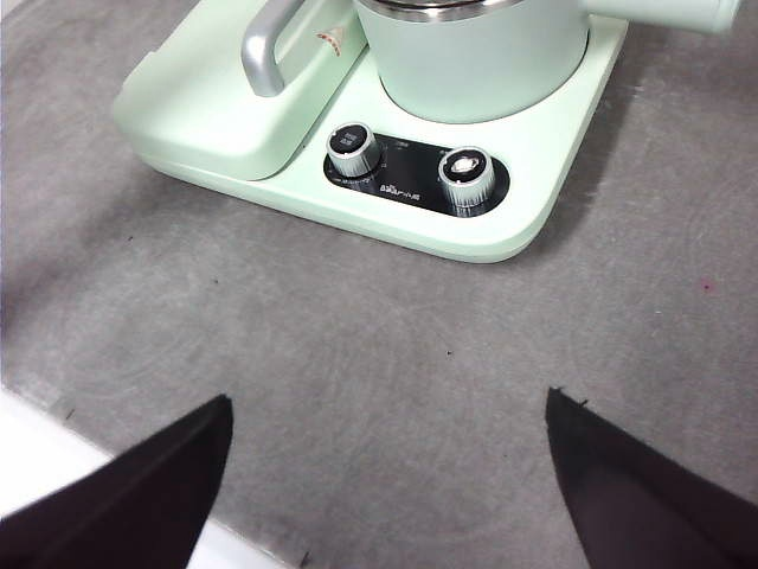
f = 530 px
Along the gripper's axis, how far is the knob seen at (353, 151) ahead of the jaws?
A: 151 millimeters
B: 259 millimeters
B
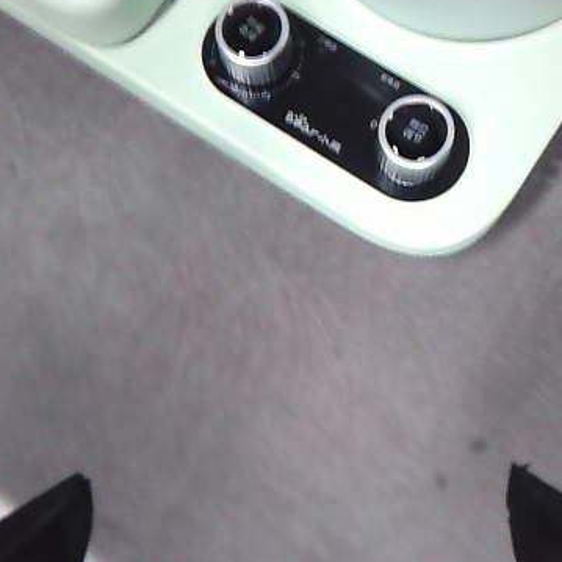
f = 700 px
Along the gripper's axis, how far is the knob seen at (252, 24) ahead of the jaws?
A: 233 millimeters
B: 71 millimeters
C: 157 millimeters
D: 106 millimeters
A
